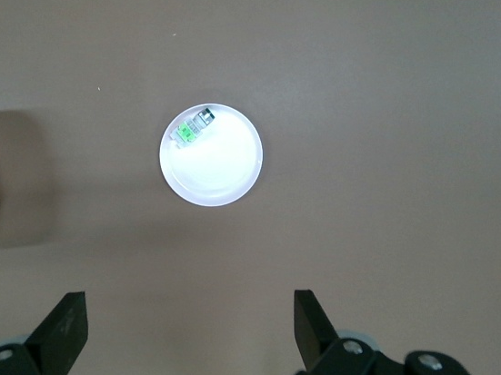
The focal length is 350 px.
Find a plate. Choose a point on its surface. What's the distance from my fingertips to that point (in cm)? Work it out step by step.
Where the fingertips would meet: at (190, 297), depth ≈ 16.4 cm
Plate: at (213, 172), depth ≈ 64.6 cm
Forward = object depth − fingertip depth = 64.6 − 16.4 = 48.2 cm
Right of the fingertips ≈ 1.0 cm
Down from the fingertips ≈ -5.5 cm
Total distance = √(forward² + right² + down²) = √(48.2² + 1.0² + (-5.5)²) = 48.5 cm
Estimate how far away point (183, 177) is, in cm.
64.8
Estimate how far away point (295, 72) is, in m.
0.63
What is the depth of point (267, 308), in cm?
67.8
